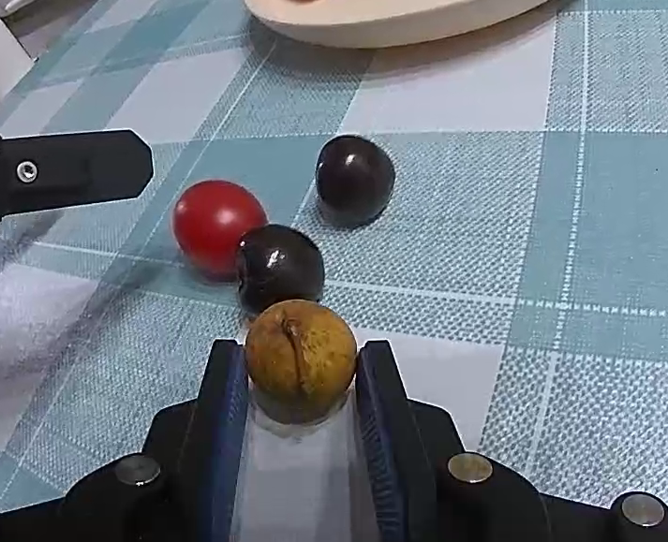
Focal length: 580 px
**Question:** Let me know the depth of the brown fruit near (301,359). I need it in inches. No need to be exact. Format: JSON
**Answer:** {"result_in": 5}

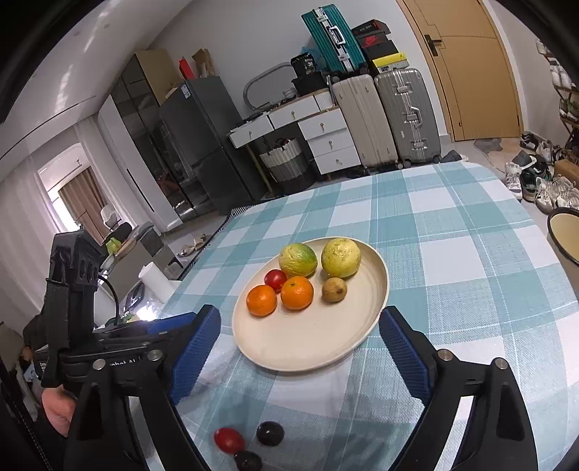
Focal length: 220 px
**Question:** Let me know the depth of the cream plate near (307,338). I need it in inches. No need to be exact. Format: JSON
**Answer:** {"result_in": 10}

